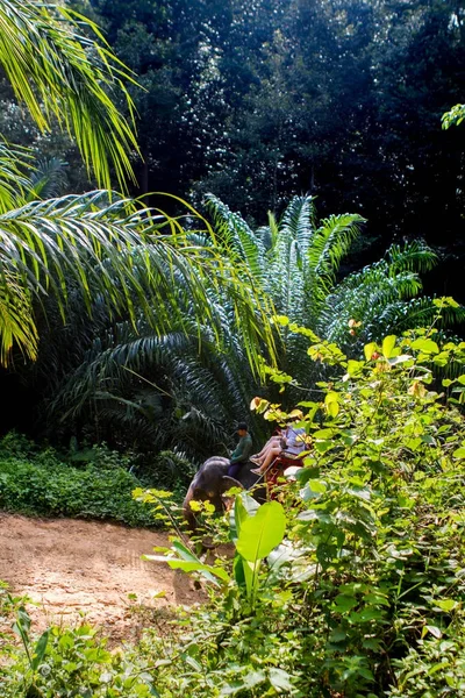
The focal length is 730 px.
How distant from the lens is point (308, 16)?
20781 mm

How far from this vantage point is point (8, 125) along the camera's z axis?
1530 cm

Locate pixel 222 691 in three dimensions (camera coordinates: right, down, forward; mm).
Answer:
(-26, 914, 1940)

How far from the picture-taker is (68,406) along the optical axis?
11484 millimetres

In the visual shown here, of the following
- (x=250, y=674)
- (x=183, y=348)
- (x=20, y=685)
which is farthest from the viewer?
(x=183, y=348)

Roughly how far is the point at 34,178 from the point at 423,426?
12.1 meters

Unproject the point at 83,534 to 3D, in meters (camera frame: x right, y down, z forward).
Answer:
(-1.67, 2.07, 8.12)

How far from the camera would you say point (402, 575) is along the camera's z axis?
2447 millimetres

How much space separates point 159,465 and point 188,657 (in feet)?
28.9

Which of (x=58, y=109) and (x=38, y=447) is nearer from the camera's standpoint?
(x=58, y=109)

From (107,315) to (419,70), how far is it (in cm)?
1211

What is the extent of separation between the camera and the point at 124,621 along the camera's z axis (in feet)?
18.2

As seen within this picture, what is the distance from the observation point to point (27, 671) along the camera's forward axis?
8.09ft

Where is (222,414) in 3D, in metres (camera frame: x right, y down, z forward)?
(-0.15, 0.99, 10.99)

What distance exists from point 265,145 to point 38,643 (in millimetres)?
18389

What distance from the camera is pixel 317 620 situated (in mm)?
2469

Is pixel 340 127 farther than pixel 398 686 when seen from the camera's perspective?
Yes

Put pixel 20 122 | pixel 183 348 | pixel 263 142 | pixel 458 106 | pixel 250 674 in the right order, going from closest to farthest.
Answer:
pixel 250 674 → pixel 458 106 → pixel 183 348 → pixel 20 122 → pixel 263 142

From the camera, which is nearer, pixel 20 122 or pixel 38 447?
pixel 38 447

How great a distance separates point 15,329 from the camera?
15.5 ft

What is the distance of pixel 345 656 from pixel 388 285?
30.0 ft

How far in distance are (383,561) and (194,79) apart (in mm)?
20177

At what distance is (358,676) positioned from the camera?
7.52 ft
